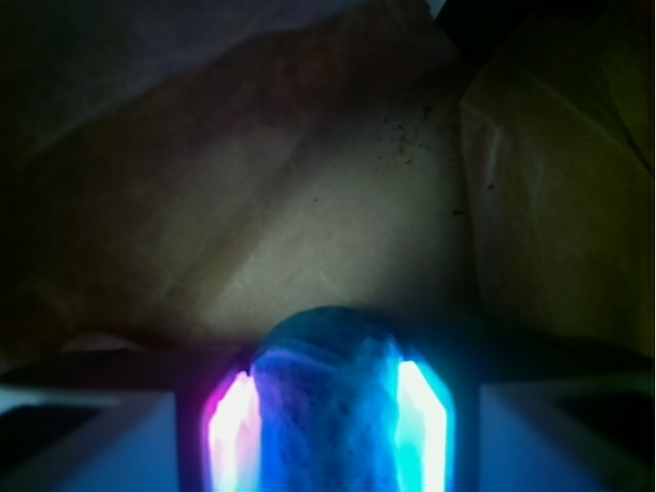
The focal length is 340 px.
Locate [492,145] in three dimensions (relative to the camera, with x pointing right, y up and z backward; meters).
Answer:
(0.041, 0.024, -0.074)

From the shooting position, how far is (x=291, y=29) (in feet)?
0.241

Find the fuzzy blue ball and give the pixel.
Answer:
(326, 379)

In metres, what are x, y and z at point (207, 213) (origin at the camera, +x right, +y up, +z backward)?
(-0.025, 0.009, -0.079)

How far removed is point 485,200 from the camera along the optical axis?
0.074 m

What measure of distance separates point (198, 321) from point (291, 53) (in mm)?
66

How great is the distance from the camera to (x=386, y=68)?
0.077 meters

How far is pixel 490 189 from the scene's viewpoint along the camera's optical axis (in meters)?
0.074

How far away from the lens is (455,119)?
77 millimetres

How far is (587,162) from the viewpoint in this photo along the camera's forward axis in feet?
0.230

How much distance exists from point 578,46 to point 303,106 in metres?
0.062

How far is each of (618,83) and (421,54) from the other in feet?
0.143

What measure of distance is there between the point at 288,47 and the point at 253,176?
3.0cm

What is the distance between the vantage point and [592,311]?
0.068 metres

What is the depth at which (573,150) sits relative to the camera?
0.071 metres
